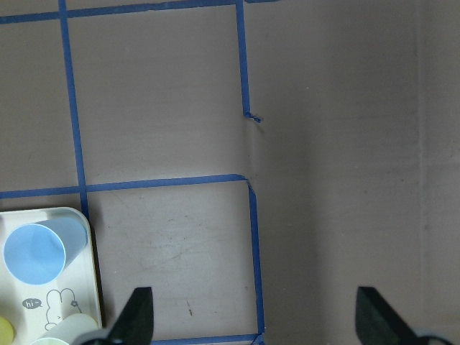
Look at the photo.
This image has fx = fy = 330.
Q: Would the blue cup remain out ahead of the end effector after it moves 600 mm forward?
A: nope
Q: How much left-right adjustment before the fingers are lined up with the blue cup, in millimetres?
A: 277 mm to the left
